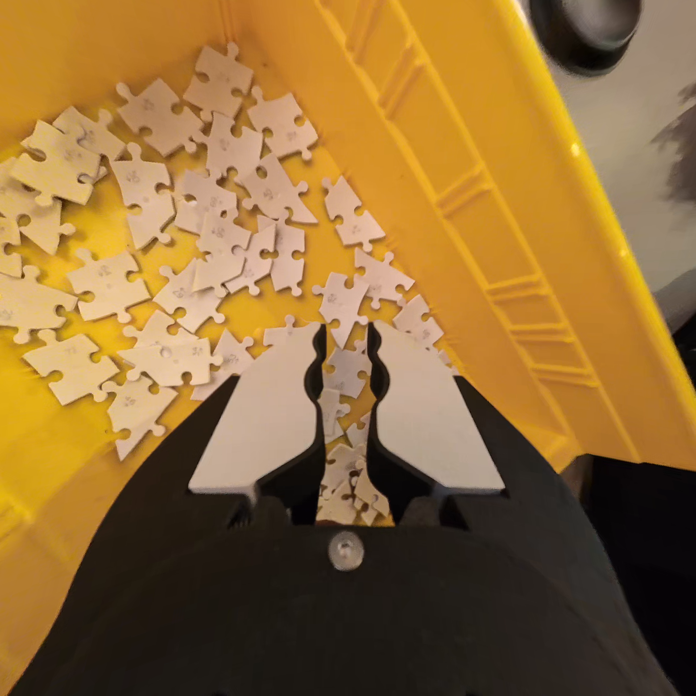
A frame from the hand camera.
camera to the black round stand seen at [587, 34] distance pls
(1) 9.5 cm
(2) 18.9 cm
2

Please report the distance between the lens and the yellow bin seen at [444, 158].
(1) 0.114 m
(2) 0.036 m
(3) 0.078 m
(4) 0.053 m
1

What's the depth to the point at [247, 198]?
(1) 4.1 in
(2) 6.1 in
2

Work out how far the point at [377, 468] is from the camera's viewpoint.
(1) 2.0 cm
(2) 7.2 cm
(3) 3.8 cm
2

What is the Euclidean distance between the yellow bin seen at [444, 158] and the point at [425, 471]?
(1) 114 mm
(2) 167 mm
1

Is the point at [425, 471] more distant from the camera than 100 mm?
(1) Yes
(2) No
2

